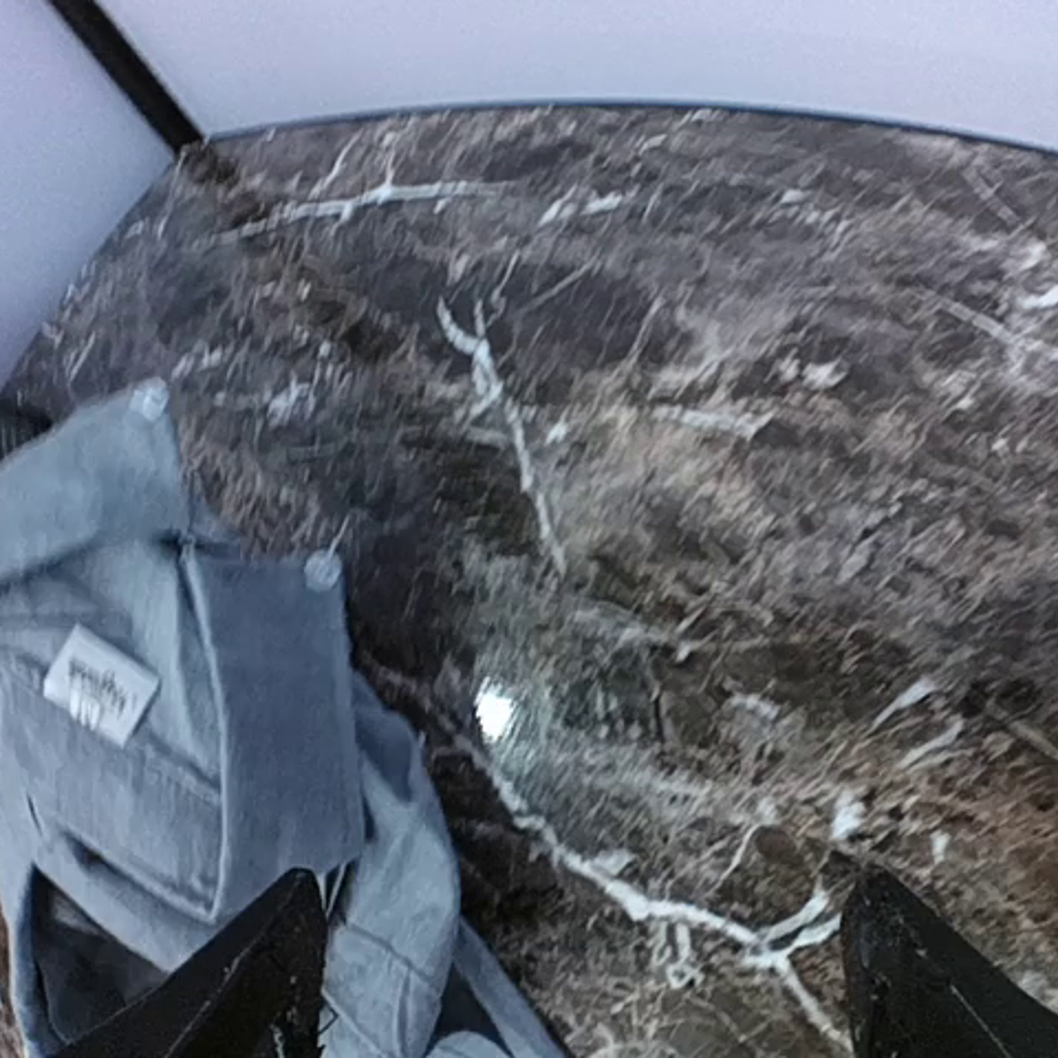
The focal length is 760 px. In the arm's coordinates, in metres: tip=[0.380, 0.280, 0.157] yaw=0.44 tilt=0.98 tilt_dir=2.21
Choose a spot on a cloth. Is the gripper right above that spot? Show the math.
Cloth: at (76, 563)
Spot straight below the gripper: (714, 911)
Error right in the image ≈ -0.170 m
Error up in the image ≈ 0.087 m
Image right, in the arm's axes = (cos(yaw), sin(yaw)) = (cos(0.44), sin(0.44)) = (0.905, 0.426)
Image up, in the arm's axes = (-sin(yaw), cos(yaw)) = (-0.426, 0.905)
Move = error right × image right + error up × image up = -0.170 × (0.905, 0.426) + 0.087 × (-0.426, 0.905) = (-0.191, 0.006) m
Goal = tip + move = (0.380, 0.280) + (-0.191, 0.006) = (0.189, 0.286) m
Distance to move = √((-0.191)² + 0.006²) = 0.191 m
Lined up (within 0.02 m)? 0.191 ≥ 0.02, so no
